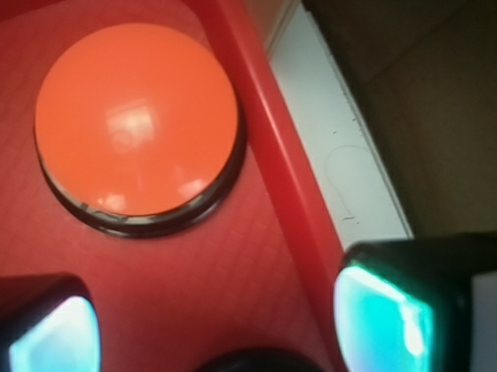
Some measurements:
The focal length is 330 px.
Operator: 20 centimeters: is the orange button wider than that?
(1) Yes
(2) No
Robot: 2
